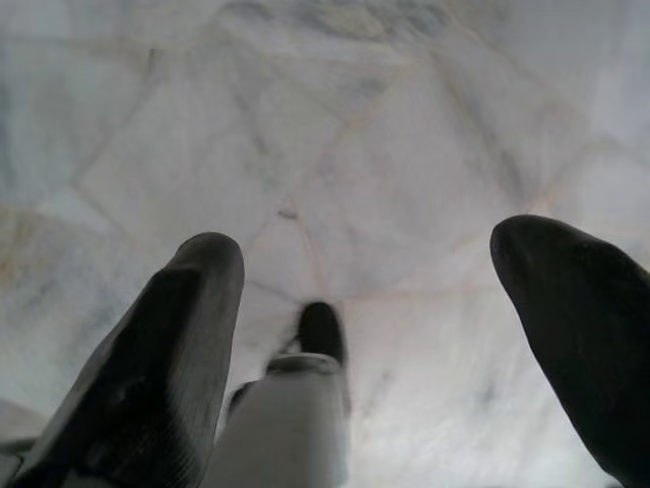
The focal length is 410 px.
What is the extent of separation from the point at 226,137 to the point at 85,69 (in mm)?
376

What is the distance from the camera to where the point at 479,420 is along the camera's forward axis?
0.629 m

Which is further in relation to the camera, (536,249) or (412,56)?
(412,56)

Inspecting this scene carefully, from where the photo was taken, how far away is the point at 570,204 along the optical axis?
0.644 m

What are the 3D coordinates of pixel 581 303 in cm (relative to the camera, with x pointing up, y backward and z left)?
(-1.0, -7.0, -4.4)

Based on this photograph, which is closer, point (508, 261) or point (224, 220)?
point (508, 261)

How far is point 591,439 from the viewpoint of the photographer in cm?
7.0

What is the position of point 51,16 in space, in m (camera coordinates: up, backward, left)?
(0.473, -0.855, 0.577)

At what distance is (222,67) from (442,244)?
479 mm

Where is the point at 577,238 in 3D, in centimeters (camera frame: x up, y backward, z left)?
(0.1, -7.8, -4.8)

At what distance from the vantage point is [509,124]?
660 mm

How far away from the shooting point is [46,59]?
0.844m

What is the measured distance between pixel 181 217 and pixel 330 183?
0.257m

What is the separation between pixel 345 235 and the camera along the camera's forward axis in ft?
2.174

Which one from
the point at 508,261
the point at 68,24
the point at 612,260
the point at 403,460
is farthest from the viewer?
the point at 68,24

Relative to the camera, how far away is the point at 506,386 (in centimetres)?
63.0

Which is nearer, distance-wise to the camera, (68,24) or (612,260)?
(612,260)

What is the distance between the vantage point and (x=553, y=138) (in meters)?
0.654

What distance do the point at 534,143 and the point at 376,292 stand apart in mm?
349

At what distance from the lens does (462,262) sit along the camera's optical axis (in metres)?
0.647

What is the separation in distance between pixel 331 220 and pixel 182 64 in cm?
39.2

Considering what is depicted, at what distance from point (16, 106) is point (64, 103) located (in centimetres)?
11.5

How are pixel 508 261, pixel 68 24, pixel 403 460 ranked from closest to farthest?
pixel 508 261 → pixel 403 460 → pixel 68 24
